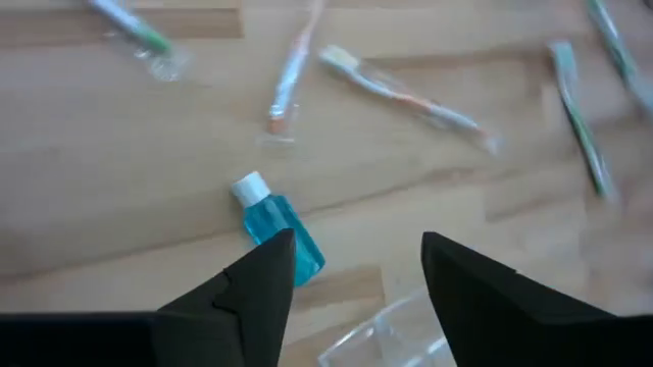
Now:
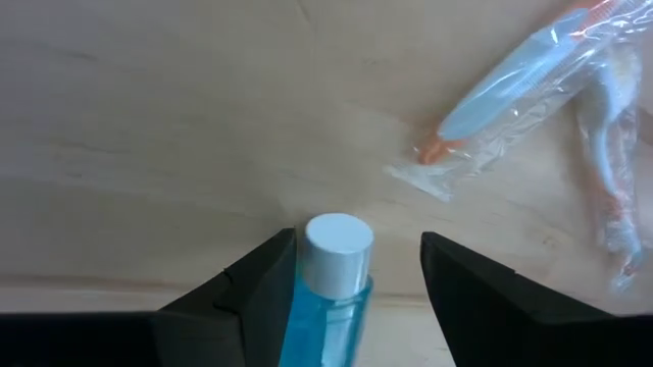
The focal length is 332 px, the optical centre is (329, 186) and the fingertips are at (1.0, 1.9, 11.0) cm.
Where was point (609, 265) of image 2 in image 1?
[463, 136]
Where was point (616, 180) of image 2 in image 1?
[394, 91]
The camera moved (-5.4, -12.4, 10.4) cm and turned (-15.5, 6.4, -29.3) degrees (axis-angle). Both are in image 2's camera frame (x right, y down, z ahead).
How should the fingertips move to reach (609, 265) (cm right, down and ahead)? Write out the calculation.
Same point in image 1: (463, 136)
Lens distortion: small
Without the rotation = (463, 136) rotated by (15.5, -6.4, 29.3) degrees = (458, 112)
Parallax in y = 112 − 265 = -153 px
Pixels from centre = 112 − 186 = -74 px
Depth = (focal length × move down − pixels from centre × move ahead) ÷ parallax = (332 × (-12.4) − (-74) × 10.4) ÷ (-153) = (-4116.8 − (-769.6)) ÷ (-153) = -3347.2 ÷ (-153) = 21.9 cm
Right of the camera ≈ 18.8 cm
Down from the camera ≈ 5.3 cm
From the fingertips = (right, down, depth) − fingertips = (18.8, 5.3, 21.9) − (1.0, 1.9, 11.0) = (17.8, 3.4, 10.9) cm
Between the fingers? no
